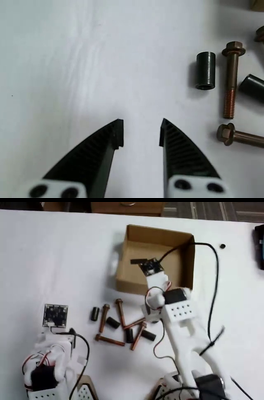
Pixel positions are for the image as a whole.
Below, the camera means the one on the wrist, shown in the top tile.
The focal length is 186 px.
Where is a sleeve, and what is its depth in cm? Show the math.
Position in the image: (205, 70)
Endpoints: (205, 90), (206, 51)
Apparent span = sqrt((206 - 205)^2 + (90 - 51)^2) = 39 px
True span ≈ 3.7 cm
Distance from the camera = focal length * true span / apparent span = 186 * 3.7 / 39 = 17.6 cm
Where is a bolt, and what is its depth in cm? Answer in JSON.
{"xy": [231, 78], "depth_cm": 17.6}
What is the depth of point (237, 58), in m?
0.179
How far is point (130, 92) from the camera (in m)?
0.204
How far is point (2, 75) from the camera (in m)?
0.240
